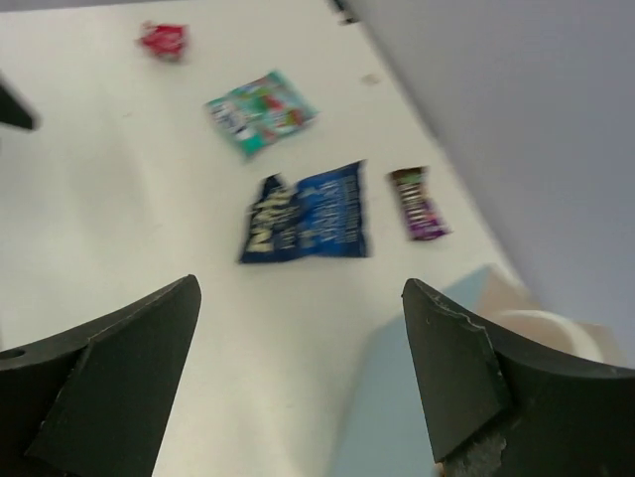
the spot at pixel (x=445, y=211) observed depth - 0.65 meters
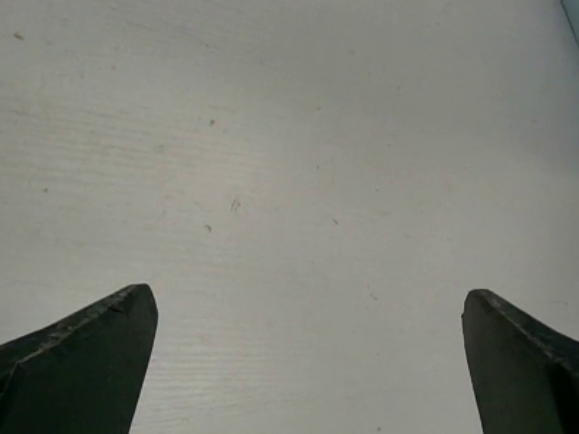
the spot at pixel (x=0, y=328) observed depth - 0.25 meters
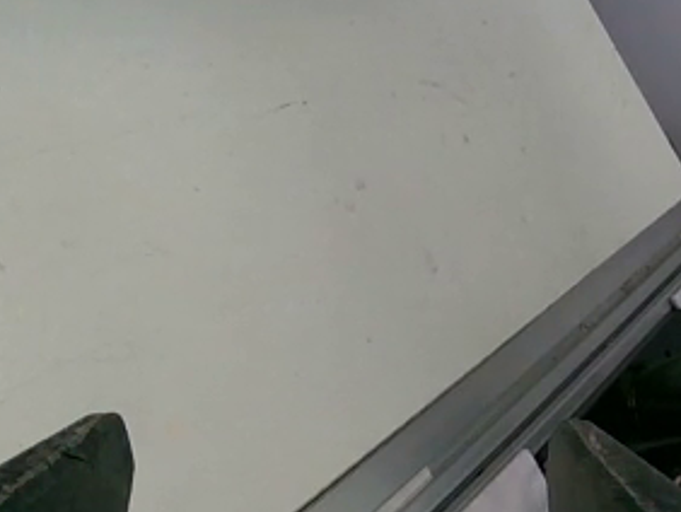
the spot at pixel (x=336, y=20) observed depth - 0.51 meters
